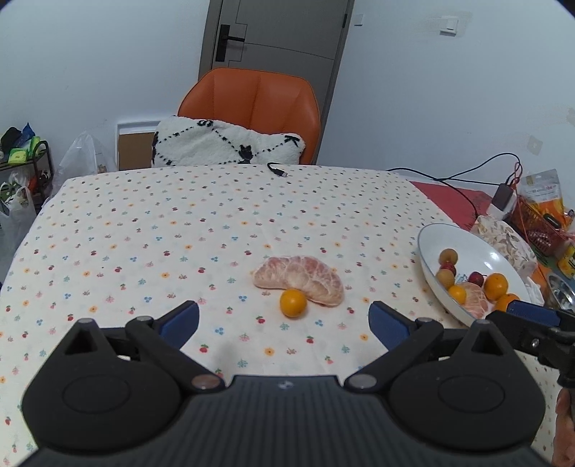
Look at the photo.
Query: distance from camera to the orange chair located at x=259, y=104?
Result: In this image, the depth of the orange chair located at x=259, y=104 is roughly 83.3 cm.
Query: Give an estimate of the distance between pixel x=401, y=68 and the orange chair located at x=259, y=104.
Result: From pixel x=401, y=68 to the orange chair located at x=259, y=104 it is 79.0 cm.
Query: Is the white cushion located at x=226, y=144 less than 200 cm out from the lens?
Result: yes
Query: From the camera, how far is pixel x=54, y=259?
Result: Pixel x=54, y=259 has a depth from the camera of 21.7 cm.
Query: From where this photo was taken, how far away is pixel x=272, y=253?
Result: The range from the camera to pixel x=272, y=253 is 29.7 cm.
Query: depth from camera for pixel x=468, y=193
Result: In camera coordinates, pixel x=468, y=193 has a depth of 66.4 cm.
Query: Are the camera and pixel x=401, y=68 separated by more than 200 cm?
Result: no
